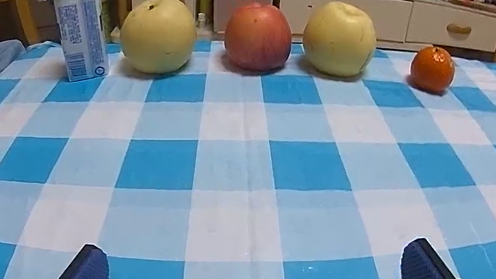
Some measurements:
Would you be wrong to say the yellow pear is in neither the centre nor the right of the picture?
no
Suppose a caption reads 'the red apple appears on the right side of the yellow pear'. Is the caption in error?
no
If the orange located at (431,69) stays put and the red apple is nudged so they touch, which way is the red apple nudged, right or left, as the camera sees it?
right
